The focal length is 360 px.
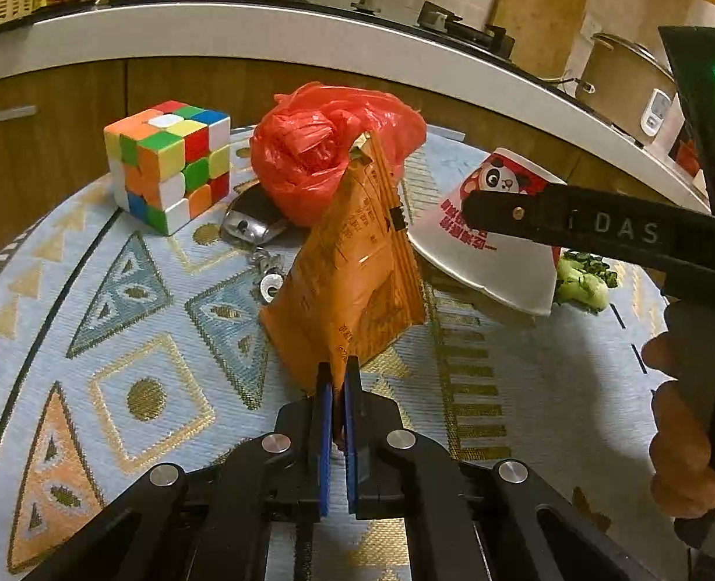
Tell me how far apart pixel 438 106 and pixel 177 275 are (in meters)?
0.324

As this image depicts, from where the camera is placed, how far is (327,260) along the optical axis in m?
0.116

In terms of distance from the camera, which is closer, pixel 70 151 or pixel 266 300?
pixel 266 300

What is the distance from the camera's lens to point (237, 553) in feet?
0.150

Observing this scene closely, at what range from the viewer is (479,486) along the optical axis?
7.1 centimetres

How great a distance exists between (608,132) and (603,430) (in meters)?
0.462

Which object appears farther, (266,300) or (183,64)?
(183,64)

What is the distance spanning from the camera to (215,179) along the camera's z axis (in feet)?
0.642

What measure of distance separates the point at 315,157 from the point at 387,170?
0.058m

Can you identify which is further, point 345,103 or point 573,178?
point 573,178

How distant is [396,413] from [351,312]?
0.117 ft

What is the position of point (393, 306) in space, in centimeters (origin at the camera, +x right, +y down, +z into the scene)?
(1.4, 0.6, 13.9)

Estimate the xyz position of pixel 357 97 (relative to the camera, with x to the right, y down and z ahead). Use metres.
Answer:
(0.001, -0.105, 0.176)

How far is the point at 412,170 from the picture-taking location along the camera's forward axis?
29.4cm

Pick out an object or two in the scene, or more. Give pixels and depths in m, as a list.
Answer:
- orange snack wrapper (351, 271): 0.114 m
- crumpled red plastic bag (328, 154): 0.171 m
- colour cube (168, 166): 0.154 m
- patterned tablecloth (153, 399): 0.120 m

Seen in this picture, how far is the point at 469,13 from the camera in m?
0.714

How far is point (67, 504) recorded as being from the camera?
79mm

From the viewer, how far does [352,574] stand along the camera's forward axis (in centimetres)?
9.5
